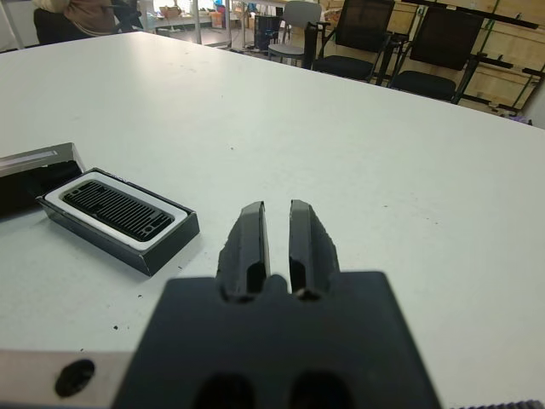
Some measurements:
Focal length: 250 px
(1) the depth at pixel [437, 156] in meters?
Solution: 0.330
(2) Check which of the dark bar @ [119, 208] and the person @ [77, 13] is farther from the camera.
Solution: person
(3) Find the real distance, not the image one, between the dark bar @ [119, 208] and the person @ [77, 13]. Use meters.
Solution: 2.488
(4) What's the camera's distance to pixel [525, 109] in meters?
Solution: 2.131
